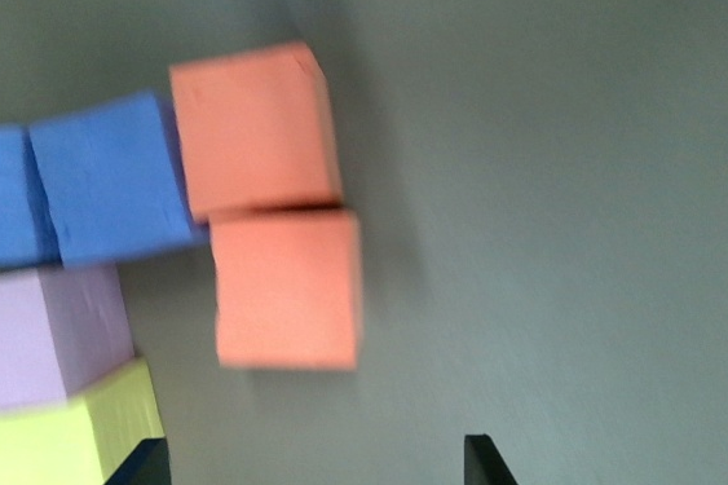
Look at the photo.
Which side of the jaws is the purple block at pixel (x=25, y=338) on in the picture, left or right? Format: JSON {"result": "left"}
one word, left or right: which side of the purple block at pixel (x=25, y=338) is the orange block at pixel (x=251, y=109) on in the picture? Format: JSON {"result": "right"}
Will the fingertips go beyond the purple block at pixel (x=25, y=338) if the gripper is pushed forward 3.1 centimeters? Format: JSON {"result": false}
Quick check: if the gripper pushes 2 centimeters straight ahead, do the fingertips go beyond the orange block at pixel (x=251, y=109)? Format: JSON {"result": false}
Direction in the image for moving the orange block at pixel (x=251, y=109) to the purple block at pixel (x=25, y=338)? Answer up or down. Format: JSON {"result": "down"}
